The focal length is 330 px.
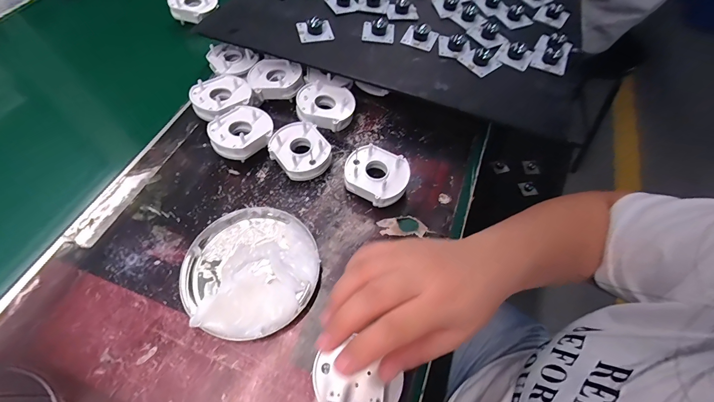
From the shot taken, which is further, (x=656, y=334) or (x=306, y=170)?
(x=306, y=170)

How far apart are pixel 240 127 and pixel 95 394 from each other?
0.28 m

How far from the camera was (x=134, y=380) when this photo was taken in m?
0.28

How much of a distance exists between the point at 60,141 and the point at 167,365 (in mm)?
712

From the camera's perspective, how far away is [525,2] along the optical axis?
51.7 centimetres

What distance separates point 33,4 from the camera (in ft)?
1.94

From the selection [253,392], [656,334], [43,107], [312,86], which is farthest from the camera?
[43,107]

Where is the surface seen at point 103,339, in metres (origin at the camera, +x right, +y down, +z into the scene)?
(-0.224, 0.122, 0.290)

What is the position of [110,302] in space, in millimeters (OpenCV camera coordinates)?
(-231, 95, 308)

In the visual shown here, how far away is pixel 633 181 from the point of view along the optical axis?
1.33 metres

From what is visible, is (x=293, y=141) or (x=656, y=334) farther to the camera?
(x=293, y=141)

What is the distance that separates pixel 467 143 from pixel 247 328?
0.32 m

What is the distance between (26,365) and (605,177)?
1661 mm

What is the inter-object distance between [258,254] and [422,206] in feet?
0.60

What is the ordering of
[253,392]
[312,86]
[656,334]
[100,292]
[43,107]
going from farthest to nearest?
1. [43,107]
2. [312,86]
3. [100,292]
4. [253,392]
5. [656,334]

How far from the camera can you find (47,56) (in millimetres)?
656

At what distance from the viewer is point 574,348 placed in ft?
0.86

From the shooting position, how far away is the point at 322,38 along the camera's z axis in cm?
43.6

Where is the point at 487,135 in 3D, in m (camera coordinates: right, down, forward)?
(0.161, -0.081, 0.407)

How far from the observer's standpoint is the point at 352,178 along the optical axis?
14.02 inches

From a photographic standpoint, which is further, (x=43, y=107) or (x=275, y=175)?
(x=43, y=107)

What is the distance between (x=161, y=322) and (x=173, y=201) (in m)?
0.13

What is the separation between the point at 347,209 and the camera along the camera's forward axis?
1.205 ft
